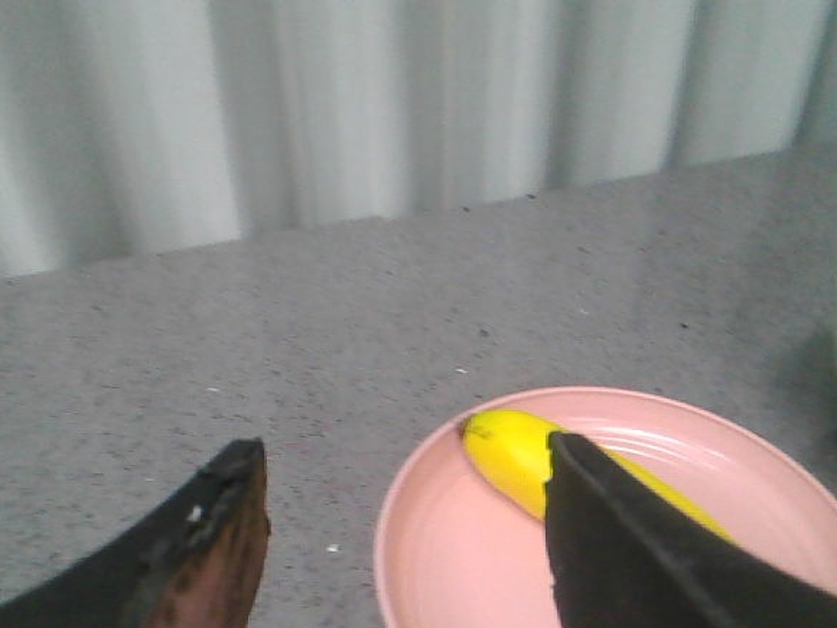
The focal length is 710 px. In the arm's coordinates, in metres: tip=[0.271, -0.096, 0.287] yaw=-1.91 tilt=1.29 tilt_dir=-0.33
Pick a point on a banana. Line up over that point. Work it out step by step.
Banana: pixel (510, 449)
Spot straight below the gripper: below the picture
Offset right in the picture ≈ 0.051 m
Offset up in the picture ≈ 0.154 m
Picture right, in the arm's axes = (cos(yaw), sin(yaw)) = (cos(-1.91), sin(-1.91)) = (-0.333, -0.943)
Picture up, in the arm's axes = (-sin(yaw), cos(yaw)) = (0.943, -0.333)
Move = offset right × picture right + offset up × picture up = 0.051 × (-0.333, -0.943) + 0.154 × (0.943, -0.333) = (0.128, -0.099) m
New position = tip + move = (0.271, -0.096) + (0.128, -0.099) = (0.399, -0.195) m
Distance to move = √(0.128² + (-0.099)²) = 0.162 m
Lined up to begin with (within 0.02 m)? 0.162 ≥ 0.02, so no
